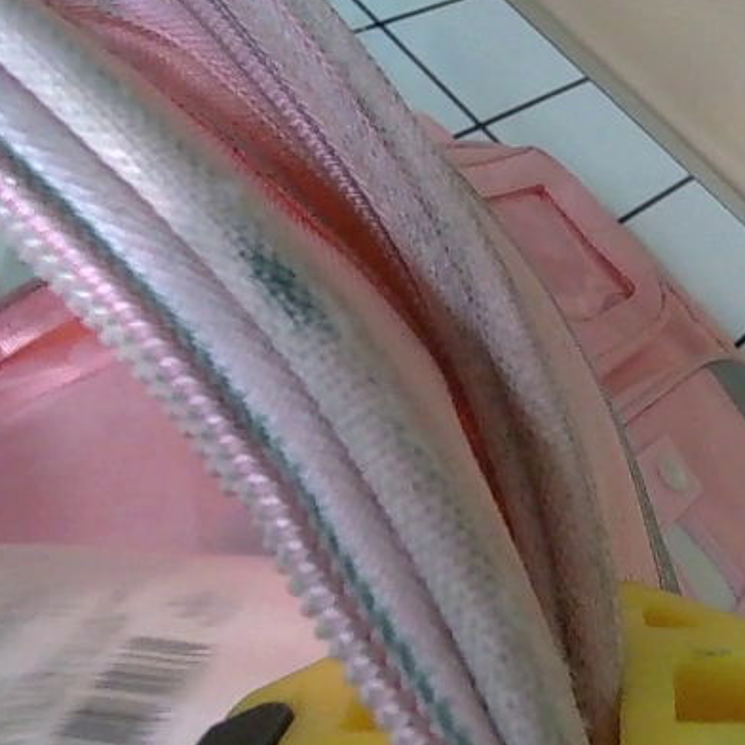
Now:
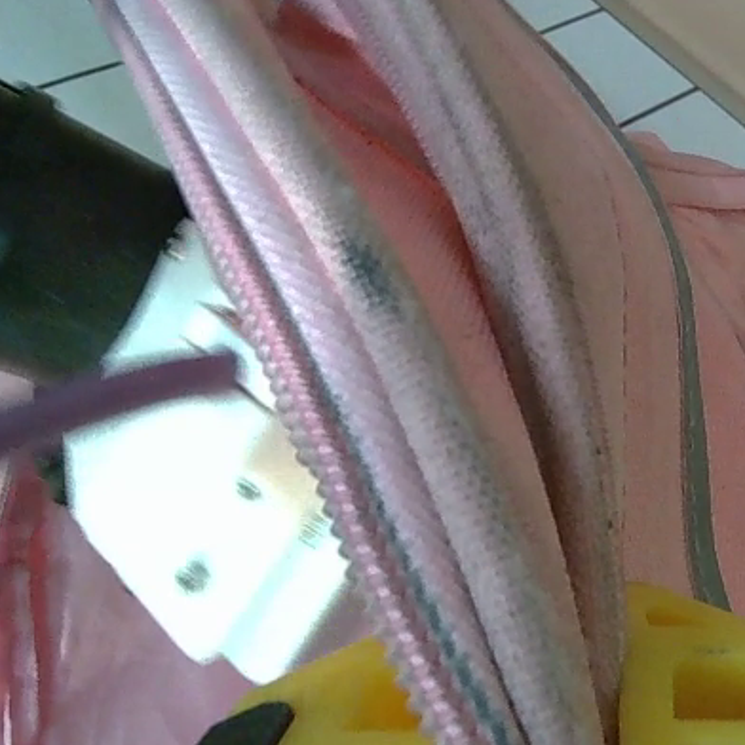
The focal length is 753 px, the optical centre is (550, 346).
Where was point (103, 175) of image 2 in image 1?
moved
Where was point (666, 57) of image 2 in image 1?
[556, 43]
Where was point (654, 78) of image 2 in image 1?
[543, 64]
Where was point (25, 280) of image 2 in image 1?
moved
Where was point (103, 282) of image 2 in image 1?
moved
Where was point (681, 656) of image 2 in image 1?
on the gripper
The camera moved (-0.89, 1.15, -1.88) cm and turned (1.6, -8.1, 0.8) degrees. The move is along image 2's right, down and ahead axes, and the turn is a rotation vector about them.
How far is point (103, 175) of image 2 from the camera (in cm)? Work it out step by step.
Match in image 1: it moved, so can't triangulate
Depth by eye ≈ 15.6 cm
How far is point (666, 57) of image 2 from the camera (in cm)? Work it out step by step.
Match in image 1: (556, 43)
Lens distortion: small
With the camera's turn undone = (556, 43) rotated by (-1.6, 8.1, -0.8) degrees = (659, 63)
Disparity in x = 659 - 666 = -7 px, too small to triangulate
Depth by eye ≈ 53.4 cm
